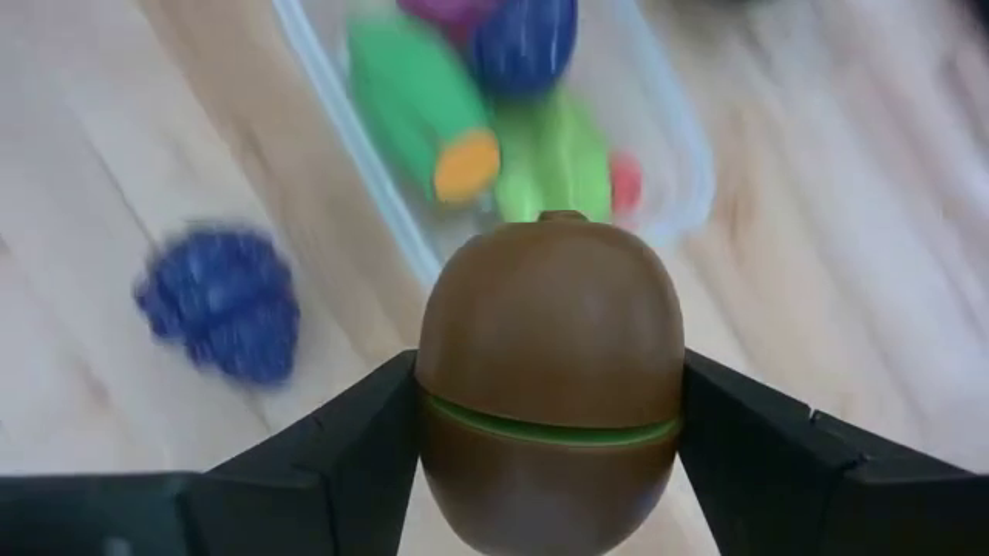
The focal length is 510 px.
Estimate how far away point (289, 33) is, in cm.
22.0
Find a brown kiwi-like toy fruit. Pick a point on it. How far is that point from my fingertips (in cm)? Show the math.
Where the fingertips would meet: at (545, 367), depth: about 10.9 cm
Brown kiwi-like toy fruit: at (550, 360), depth: about 7.9 cm
Forward = object depth - fingertip depth = 7.9 - 10.9 = -3.0 cm
Right of the fingertips: about -0.2 cm
Down from the fingertips: about -0.6 cm
Distance = sqrt(forward^2 + right^2 + down^2) = sqrt((-3.0)^2 + (-0.2)^2 + (-0.6)^2) = 3.1 cm
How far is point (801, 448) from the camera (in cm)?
6.3
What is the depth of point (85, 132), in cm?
20.1
